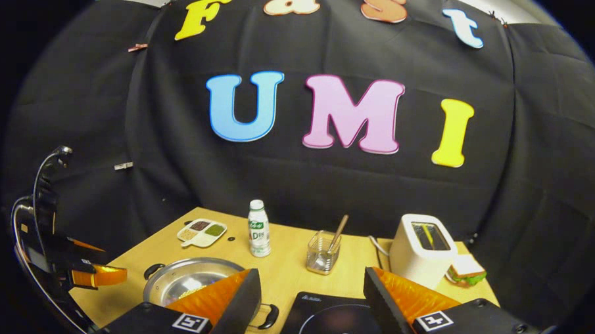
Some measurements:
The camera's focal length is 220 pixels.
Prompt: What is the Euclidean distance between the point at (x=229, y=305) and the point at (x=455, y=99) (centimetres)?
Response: 100cm

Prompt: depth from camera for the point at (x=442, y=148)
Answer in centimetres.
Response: 73cm

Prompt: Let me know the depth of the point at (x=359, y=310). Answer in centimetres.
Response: 35cm

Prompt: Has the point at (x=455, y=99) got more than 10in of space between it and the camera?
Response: Yep

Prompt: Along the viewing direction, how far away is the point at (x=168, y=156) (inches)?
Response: 33in

